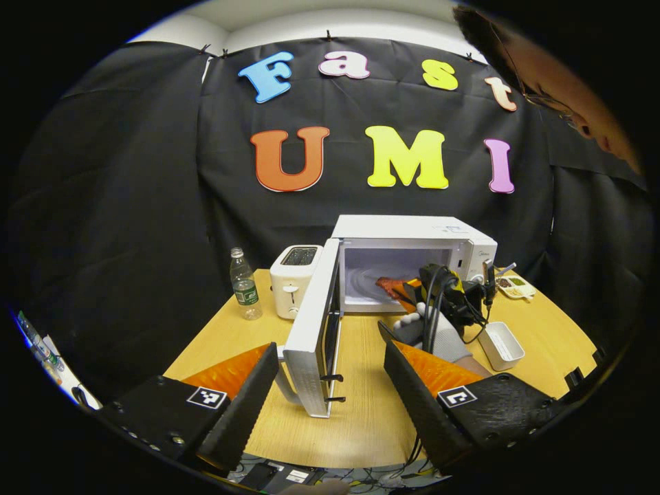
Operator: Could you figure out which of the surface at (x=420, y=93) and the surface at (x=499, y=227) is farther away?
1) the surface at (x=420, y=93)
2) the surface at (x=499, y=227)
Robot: 2
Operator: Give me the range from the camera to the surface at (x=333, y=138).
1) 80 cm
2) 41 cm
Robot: 1
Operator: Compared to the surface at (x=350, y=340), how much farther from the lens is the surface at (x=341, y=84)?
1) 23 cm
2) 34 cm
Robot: 1
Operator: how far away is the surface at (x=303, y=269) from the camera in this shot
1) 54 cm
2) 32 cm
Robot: 1
